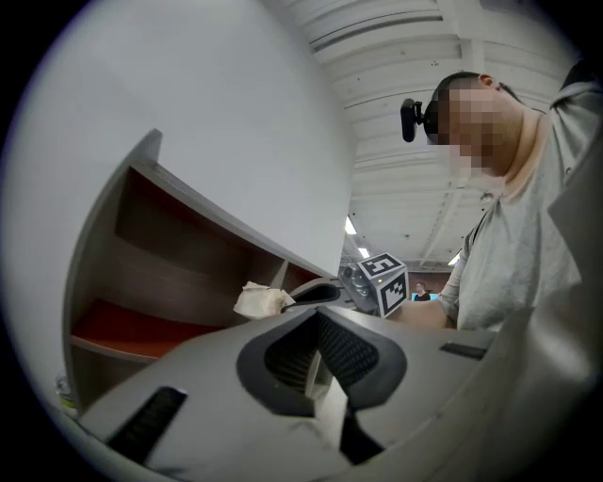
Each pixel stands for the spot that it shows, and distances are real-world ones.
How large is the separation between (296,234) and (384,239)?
146.37 inches

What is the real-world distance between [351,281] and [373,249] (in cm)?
460.2

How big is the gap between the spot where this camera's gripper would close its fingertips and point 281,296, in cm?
9.6

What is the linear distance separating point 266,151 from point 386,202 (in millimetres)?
2457

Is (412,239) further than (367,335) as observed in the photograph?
Yes

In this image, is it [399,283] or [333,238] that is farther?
[333,238]

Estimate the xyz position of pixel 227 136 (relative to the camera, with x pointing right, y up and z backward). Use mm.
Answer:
(-211, 270, -301)

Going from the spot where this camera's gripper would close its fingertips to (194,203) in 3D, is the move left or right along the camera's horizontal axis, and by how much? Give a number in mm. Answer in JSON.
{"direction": "left", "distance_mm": 157}

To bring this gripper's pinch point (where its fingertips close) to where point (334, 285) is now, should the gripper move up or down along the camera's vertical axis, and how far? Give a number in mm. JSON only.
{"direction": "down", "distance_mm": 28}

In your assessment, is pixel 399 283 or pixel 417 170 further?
pixel 417 170

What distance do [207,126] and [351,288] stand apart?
0.476m

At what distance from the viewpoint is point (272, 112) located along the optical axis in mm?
418

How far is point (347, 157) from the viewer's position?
3.613ft

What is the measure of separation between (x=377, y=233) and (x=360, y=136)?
8.508 feet

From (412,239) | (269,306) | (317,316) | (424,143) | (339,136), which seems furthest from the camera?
(412,239)

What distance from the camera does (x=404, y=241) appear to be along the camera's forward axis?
132.44 inches

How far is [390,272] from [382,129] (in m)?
1.737

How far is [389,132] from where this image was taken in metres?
1.204

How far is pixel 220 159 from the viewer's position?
0.966 ft

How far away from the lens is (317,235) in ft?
2.294

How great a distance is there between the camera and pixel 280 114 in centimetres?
44.9

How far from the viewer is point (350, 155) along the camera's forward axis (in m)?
1.175

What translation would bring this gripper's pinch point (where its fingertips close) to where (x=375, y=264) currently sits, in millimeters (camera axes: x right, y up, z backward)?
(105, 11, -111)

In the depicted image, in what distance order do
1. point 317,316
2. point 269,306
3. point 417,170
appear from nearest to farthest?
point 317,316 < point 269,306 < point 417,170

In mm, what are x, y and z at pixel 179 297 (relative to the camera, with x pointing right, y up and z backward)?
(-262, -123, -221)

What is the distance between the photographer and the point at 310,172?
0.638 m

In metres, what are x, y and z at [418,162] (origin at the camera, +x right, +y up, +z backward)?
(1.400, 0.959, -1.390)
